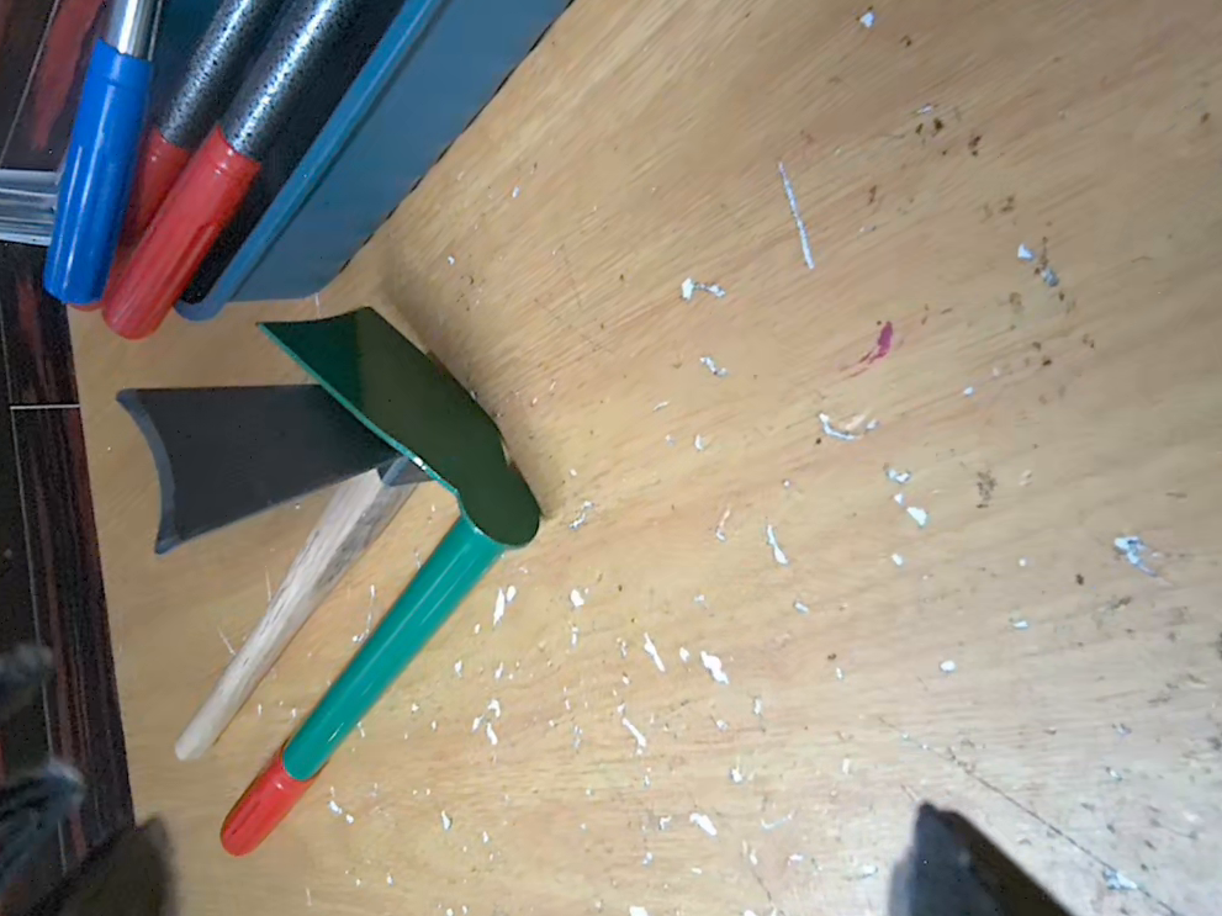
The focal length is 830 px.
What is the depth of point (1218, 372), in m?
0.171
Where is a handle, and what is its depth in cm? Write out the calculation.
Pixel: (95, 175)
Endpoints: (70, 305), (121, 52)
Apparent size = √((121 − 70)² + (305 − 52)²) = 258 px
Actual size ≈ 10.8 cm
Distance = focal length × actual size ÷ apparent size = 830 × 10.8 ÷ 258 = 34.7 cm
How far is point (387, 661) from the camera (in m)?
0.379
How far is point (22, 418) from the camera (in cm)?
83.6
